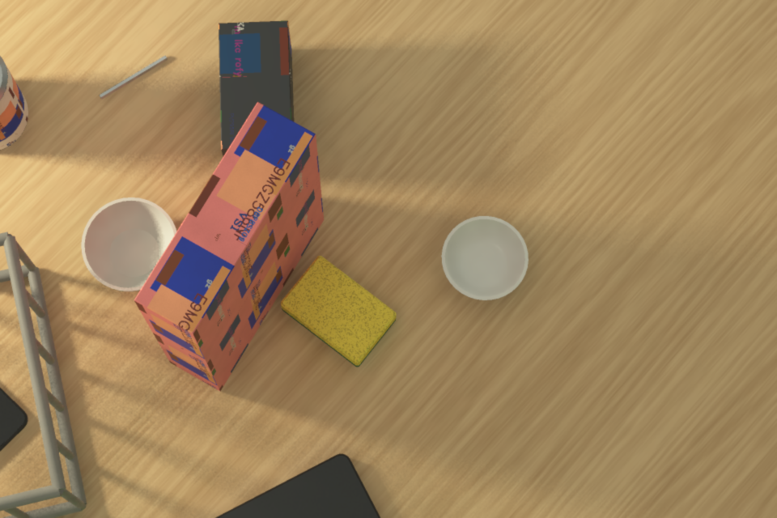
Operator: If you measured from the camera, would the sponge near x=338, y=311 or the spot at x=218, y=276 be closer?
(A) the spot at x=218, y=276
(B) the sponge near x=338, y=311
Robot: A
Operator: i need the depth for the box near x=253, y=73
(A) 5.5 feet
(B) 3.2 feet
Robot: A
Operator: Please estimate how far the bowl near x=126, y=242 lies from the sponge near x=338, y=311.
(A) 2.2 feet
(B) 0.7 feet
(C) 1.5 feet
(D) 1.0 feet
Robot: B
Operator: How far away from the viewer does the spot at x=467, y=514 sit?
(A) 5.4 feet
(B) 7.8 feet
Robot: A
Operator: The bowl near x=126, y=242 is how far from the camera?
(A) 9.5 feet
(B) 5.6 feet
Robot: B
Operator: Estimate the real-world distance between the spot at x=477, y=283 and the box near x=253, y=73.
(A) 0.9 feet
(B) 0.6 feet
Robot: A
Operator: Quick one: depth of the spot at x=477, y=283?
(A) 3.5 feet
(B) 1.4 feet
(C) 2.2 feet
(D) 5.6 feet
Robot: D
